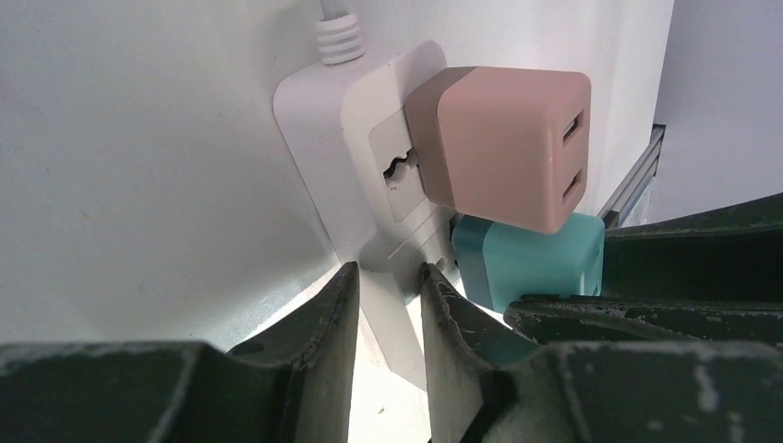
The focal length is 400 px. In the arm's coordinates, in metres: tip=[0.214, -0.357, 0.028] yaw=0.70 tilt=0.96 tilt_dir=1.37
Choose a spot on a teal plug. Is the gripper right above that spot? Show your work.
Teal plug: pixel (517, 262)
Going straight down, the gripper lands at: (389, 270)
Offset right in the image ≈ 0.016 m
Offset up in the image ≈ 0.010 m
Image right, in the arm's axes = (cos(yaw), sin(yaw)) = (cos(0.70), sin(0.70)) = (0.765, 0.644)
Image up, in the arm's axes = (-sin(yaw), cos(yaw)) = (-0.644, 0.765)
Move = offset right × image right + offset up × image up = 0.016 × (0.765, 0.644) + 0.010 × (-0.644, 0.765) = (0.006, 0.018) m
New position = tip + move = (0.214, -0.357) + (0.006, 0.018) = (0.220, -0.339) m
Distance to move = √(0.006² + 0.018²) = 0.019 m
Lined up (within 0.02 m)? 0.019 < 0.02, so yes
